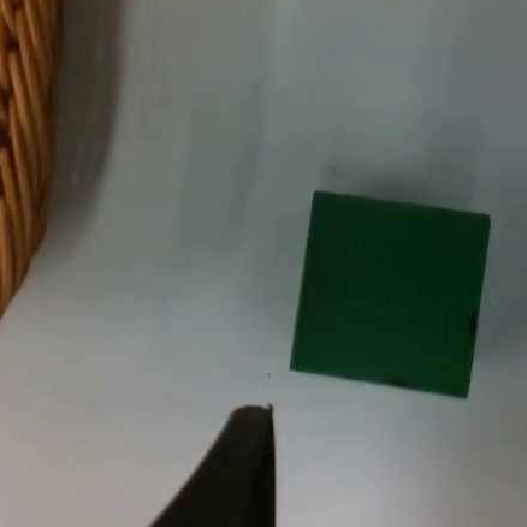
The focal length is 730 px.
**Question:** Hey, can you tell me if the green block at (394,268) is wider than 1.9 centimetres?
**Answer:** Yes.

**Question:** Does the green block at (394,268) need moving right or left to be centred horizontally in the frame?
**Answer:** Left.

